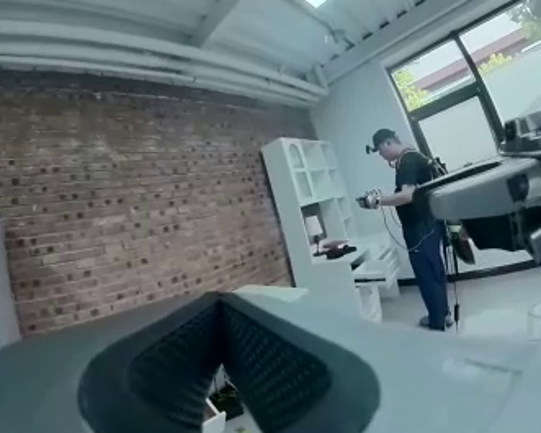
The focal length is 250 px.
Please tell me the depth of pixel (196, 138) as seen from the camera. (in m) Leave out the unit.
1.84
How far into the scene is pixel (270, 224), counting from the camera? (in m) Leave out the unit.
2.29
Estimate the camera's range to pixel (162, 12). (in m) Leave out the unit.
1.28
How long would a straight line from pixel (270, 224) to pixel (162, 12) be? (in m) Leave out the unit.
1.99
